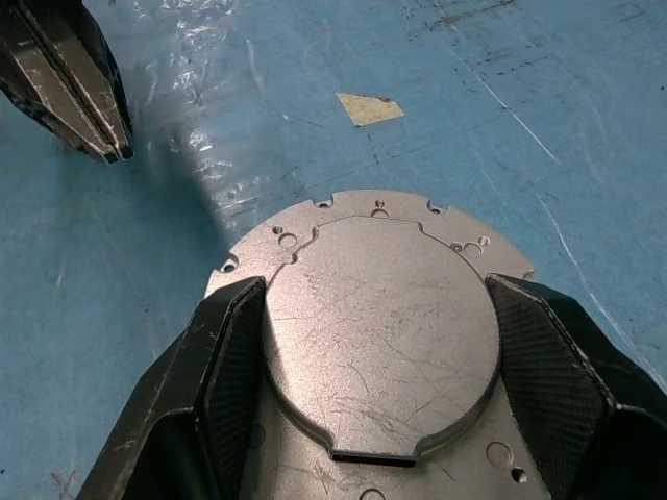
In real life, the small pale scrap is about 29 mm long.
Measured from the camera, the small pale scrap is 201 mm away.
